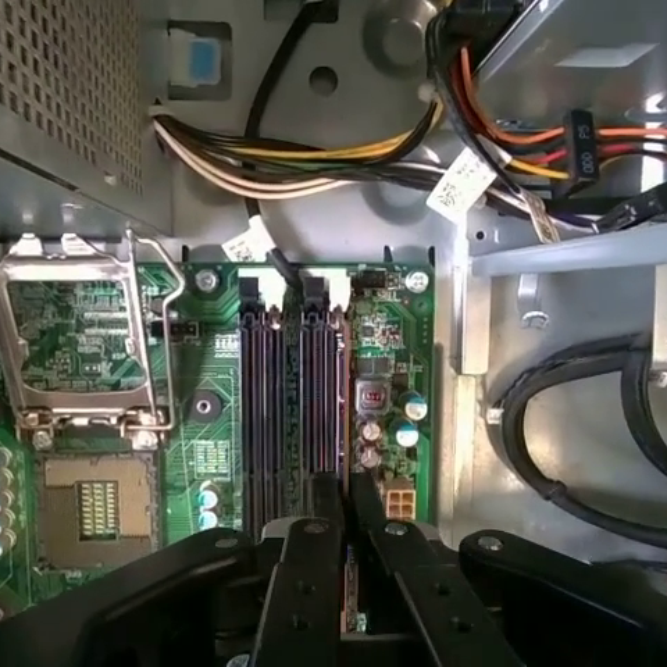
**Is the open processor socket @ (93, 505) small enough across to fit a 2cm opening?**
No

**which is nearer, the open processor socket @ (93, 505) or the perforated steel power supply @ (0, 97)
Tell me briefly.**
The perforated steel power supply.

